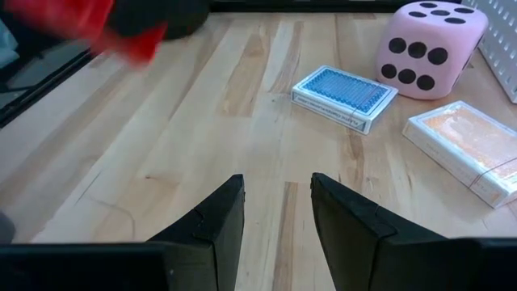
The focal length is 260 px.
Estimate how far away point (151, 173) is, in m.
0.23
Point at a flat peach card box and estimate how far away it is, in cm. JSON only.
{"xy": [470, 149], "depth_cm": 20.7}
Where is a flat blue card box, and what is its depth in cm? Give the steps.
Location: (344, 96)
Opposite edges: (304, 78), (381, 112)
Span in the image = √((381 - 304)² + (112 - 78)²) = 84 px
True span ≈ 9.1 cm
Distance from the camera = focal length × true span / span in the image = 260 × 9.1 / 84 = 28.2 cm
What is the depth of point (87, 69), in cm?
38.1
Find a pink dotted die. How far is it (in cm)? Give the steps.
Location: (430, 48)
Opposite edges: (387, 23), (464, 66)
Span in the image = √((464 - 387)² + (66 - 23)²) = 88 px
True span ≈ 8.3 cm
Distance from the camera = focal length × true span / span in the image = 260 × 8.3 / 88 = 24.5 cm
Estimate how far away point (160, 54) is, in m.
0.41
